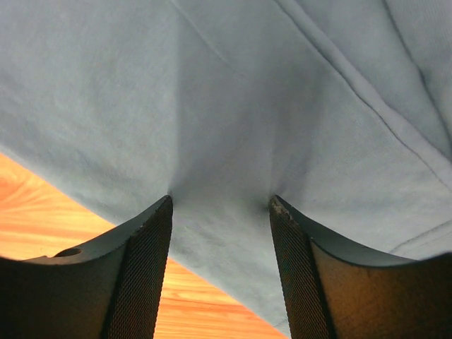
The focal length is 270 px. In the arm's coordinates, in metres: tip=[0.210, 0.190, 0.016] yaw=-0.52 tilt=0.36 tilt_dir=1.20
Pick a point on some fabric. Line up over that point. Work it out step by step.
Fabric: pixel (222, 105)
Where the gripper would land: (221, 200)
Error right in the picture ≈ 0.001 m
Error up in the picture ≈ 0.053 m
Picture right, in the arm's axes = (cos(yaw), sin(yaw)) = (cos(-0.52), sin(-0.52)) = (0.868, -0.497)
Picture up, in the arm's axes = (-sin(yaw), cos(yaw)) = (0.497, 0.868)
Move = error right × picture right + error up × picture up = 0.001 × (0.868, -0.497) + 0.053 × (0.497, 0.868) = (0.027, 0.046) m
Target = tip + move = (0.210, 0.190) + (0.027, 0.046) = (0.237, 0.236) m
Distance to move = √(0.027² + 0.046²) = 0.053 m
Lined up before the move (within 0.02 m)? 0.053 ≥ 0.02, so no
